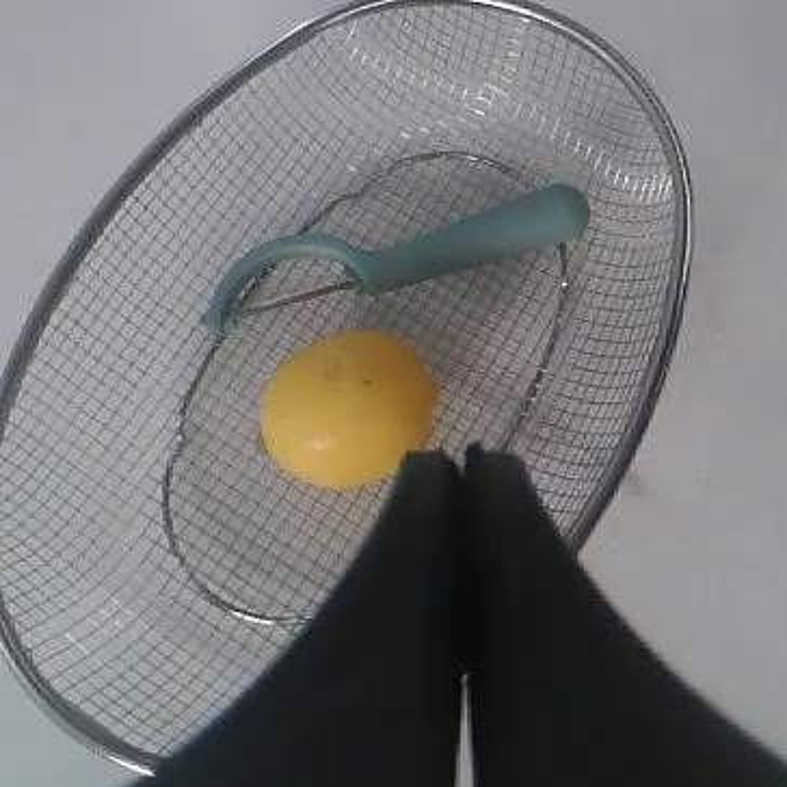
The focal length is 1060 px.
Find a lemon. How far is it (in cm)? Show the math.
Position in the image: (351, 401)
Endpoints: (262, 409), (433, 409)
Size in the image = 433 - 262 = 171 px
Actual size ≈ 6.1 cm
Distance = focal length · actual size / size in the image = 1060 · 6.1 / 171 = 37.8 cm
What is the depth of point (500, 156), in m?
0.463
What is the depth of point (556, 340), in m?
0.435
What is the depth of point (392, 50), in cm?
44.0
